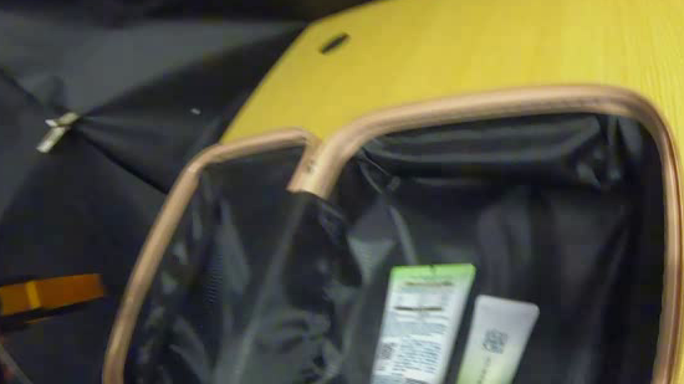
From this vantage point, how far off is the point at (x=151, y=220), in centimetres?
~72.0 centimetres.
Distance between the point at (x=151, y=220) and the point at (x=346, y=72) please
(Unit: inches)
~18.8 inches.
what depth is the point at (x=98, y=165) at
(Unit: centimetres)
~60.0 centimetres.
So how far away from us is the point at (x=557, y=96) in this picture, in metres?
~0.208 metres.
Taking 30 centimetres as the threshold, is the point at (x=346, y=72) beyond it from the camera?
Yes.
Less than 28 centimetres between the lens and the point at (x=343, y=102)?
No.
